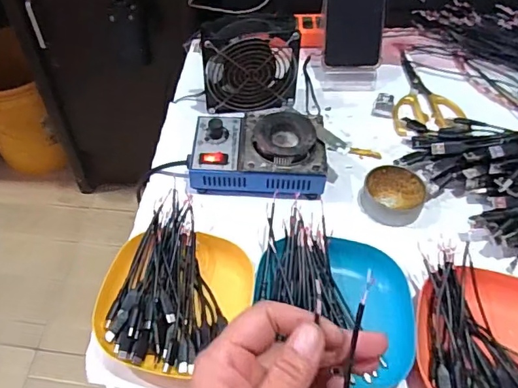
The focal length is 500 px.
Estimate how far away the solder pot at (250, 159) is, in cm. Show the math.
Edge pixels: (188, 157), (328, 165)
Real size: about 16.2 cm
Size in pixels = sqrt((328 - 188)^2 + (165 - 157)^2) = 140 px
Depth = focal length * real size / size in pixels = 500 * 16.2 / 140 = 57.9 cm
